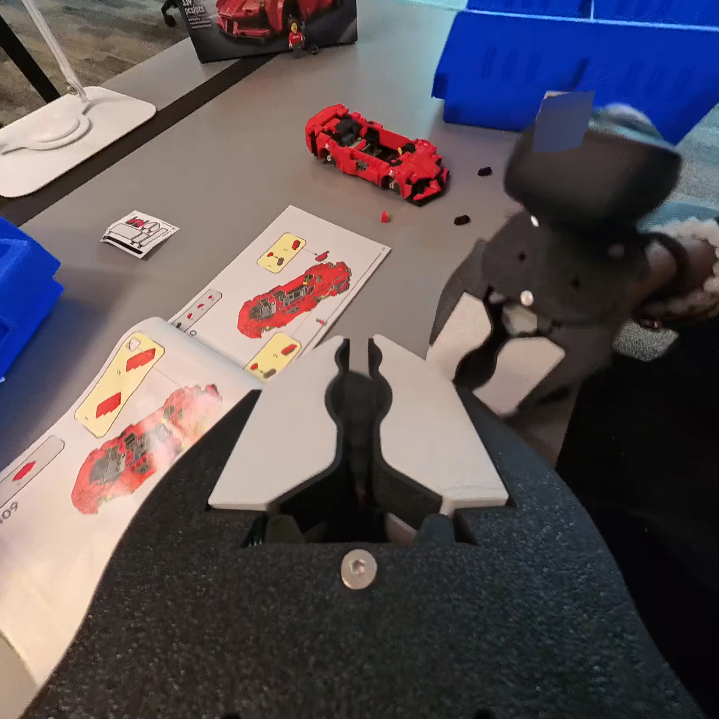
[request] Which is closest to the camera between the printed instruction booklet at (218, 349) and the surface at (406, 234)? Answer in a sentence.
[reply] Between the printed instruction booklet at (218, 349) and the surface at (406, 234), the one that comes first in depth is the printed instruction booklet at (218, 349).
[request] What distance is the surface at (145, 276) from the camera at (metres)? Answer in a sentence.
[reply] The distance from the camera to the surface at (145, 276) is 0.29 metres.
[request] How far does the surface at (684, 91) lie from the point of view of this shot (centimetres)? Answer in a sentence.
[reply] The depth of the surface at (684, 91) is 30 centimetres.
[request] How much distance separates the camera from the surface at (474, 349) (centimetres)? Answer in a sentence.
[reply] The surface at (474, 349) sits 19 centimetres from the camera.
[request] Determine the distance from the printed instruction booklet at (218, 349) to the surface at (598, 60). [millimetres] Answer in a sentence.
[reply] The vector from the printed instruction booklet at (218, 349) to the surface at (598, 60) has a length of 460 millimetres.
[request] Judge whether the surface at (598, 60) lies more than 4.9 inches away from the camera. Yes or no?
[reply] Yes
